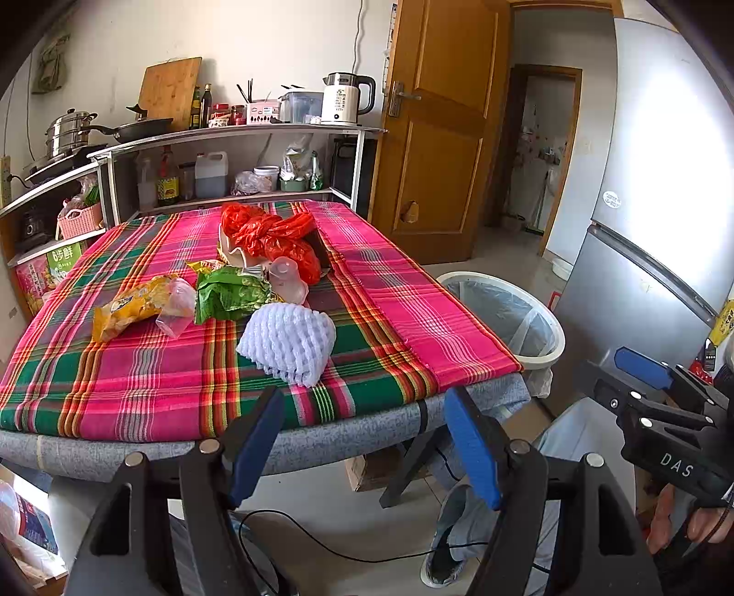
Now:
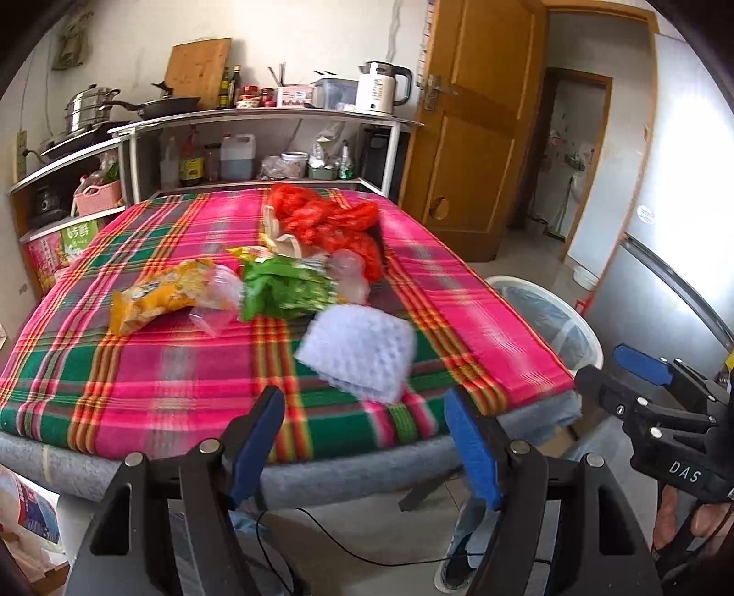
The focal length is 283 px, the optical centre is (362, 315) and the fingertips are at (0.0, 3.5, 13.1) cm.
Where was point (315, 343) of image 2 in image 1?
[248, 337]
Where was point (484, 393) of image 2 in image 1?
[409, 377]
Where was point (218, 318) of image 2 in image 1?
[179, 323]
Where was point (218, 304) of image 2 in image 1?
[179, 312]
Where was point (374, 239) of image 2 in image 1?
[311, 245]
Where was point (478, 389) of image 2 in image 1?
[402, 374]
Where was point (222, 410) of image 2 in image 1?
[178, 395]
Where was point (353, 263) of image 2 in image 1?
[290, 268]
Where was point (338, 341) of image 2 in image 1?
[265, 334]
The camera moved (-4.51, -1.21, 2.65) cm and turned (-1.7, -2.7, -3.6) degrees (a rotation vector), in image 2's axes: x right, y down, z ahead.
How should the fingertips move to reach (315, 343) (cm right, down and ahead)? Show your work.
In image 1: (248, 337)
Lens distortion: too large to triangulate
Estimated depth: about 16.9 cm
Right of the camera = (x - centre x) * depth / focal length = (315 - 362) * 16.9 / 283 = -2.8 cm
Down from the camera = (y - centre y) * depth / focal length = (343 - 315) * 16.9 / 283 = 1.7 cm
Offset = (right, down, depth) - fingertips = (-2.8, 1.7, 16.9) - (0.0, 3.5, 13.1) = (-2.8, -1.8, 3.8) cm
If I closed now, would that point be between the fingertips? no
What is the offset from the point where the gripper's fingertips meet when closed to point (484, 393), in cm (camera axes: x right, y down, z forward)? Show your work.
In image 1: (409, 377)
Lens distortion: too large to triangulate
Estimated depth: about 18.3 cm
Right of the camera: about 8.7 cm
Down from the camera: about 5.5 cm
Offset = (right, down, depth) - fingertips = (8.7, 5.5, 18.3) - (0.0, 3.5, 13.1) = (8.7, 2.0, 5.2) cm
If I closed now, would that point be between the fingertips? no
